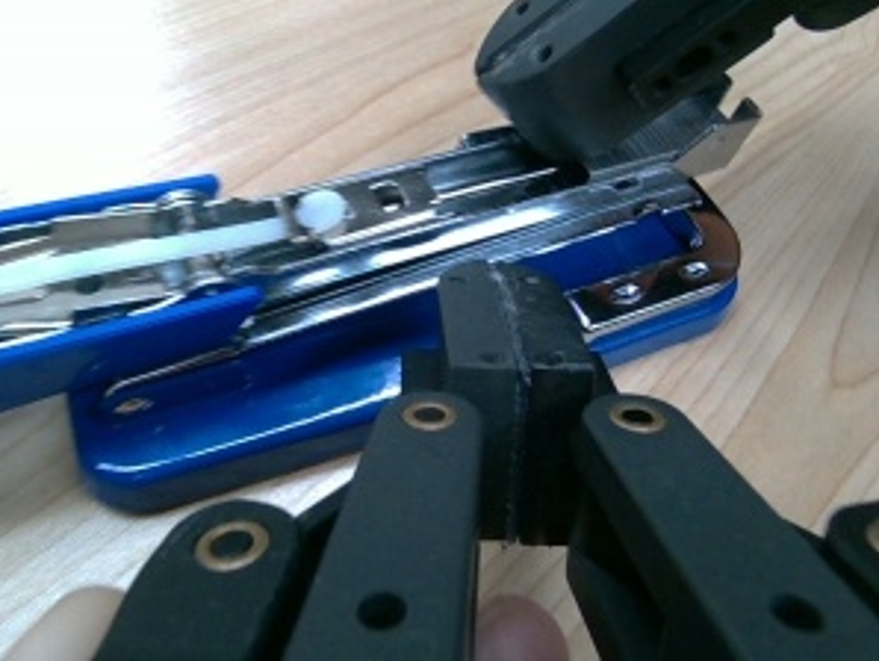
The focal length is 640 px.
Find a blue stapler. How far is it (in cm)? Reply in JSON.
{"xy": [216, 317], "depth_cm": 9.0}
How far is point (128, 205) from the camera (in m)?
0.095
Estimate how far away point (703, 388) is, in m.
0.132
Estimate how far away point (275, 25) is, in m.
0.180
